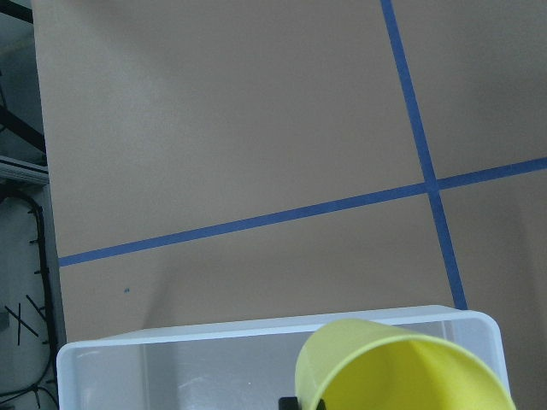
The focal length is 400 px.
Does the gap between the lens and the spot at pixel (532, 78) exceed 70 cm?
No.
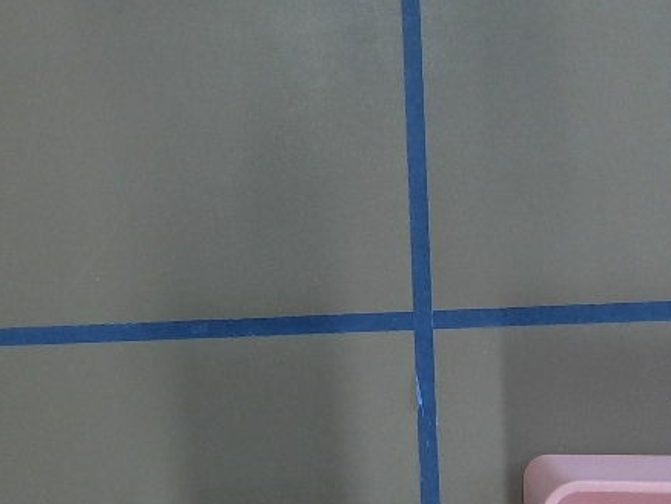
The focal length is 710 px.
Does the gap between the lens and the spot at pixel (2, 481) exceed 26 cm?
Yes.
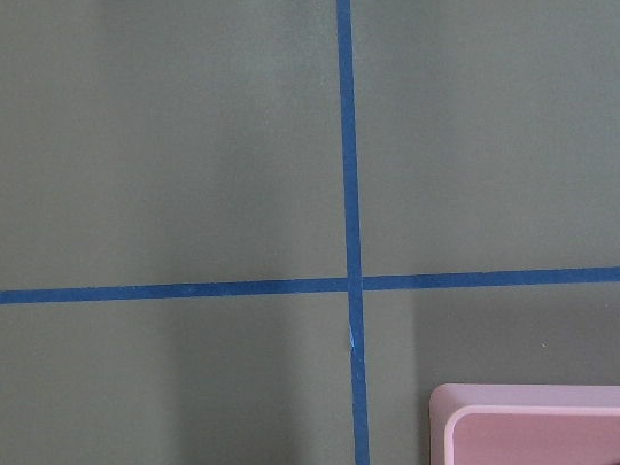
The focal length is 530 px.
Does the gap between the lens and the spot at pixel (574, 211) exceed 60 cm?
No.
